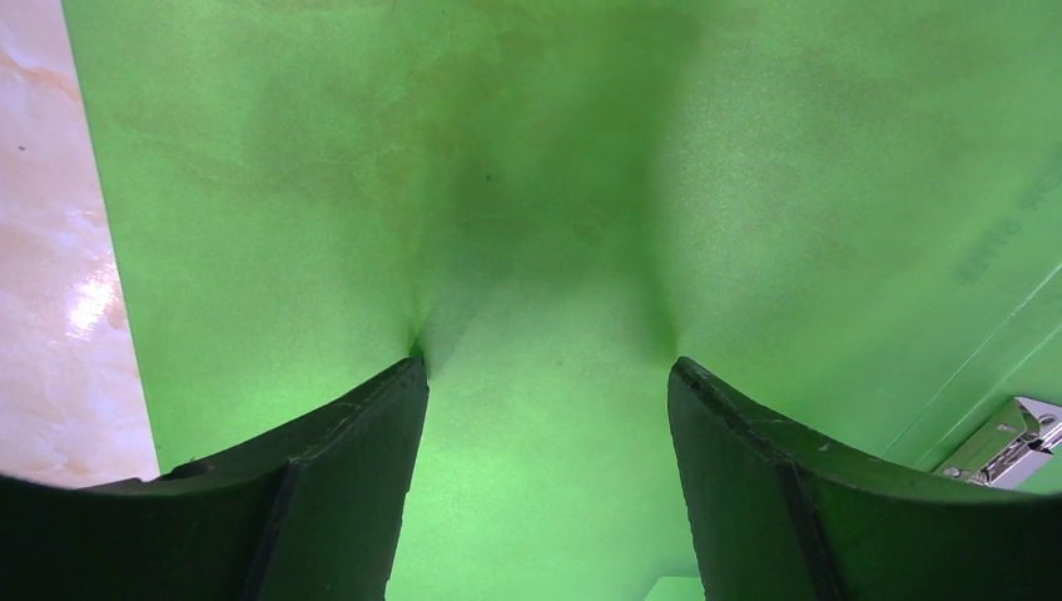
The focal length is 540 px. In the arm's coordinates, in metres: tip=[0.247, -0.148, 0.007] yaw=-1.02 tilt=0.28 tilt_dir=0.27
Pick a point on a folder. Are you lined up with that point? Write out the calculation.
Folder: pixel (777, 175)
Going straight down, the gripper lands at: (539, 367)
Offset right in the image ≈ 0.053 m
Offset up in the image ≈ 0.056 m
Image right, in the arm's axes = (cos(yaw), sin(yaw)) = (cos(-1.02), sin(-1.02)) = (0.523, -0.852)
Image up, in the arm's axes = (-sin(yaw), cos(yaw)) = (0.852, 0.523)
Move = offset right × image right + offset up × image up = 0.053 × (0.523, -0.852) + 0.056 × (0.852, 0.523) = (0.075, -0.016) m
Goal = tip + move = (0.247, -0.148) + (0.075, -0.016) = (0.322, -0.164) m
Length of the move = √(0.075² + (-0.016)²) = 0.077 m
Lined up (within 0.02 m)? 0.077 ≥ 0.02, so no
